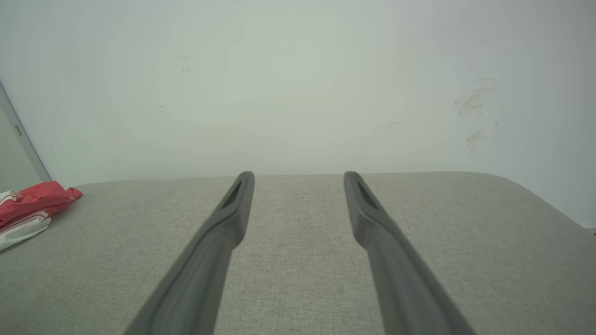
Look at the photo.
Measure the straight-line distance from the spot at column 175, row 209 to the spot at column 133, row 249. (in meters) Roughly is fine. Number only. 0.10
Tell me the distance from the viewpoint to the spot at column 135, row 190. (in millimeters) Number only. 511
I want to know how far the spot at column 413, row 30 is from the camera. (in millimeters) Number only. 506
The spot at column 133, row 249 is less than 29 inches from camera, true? yes
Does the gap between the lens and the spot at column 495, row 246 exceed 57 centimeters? no
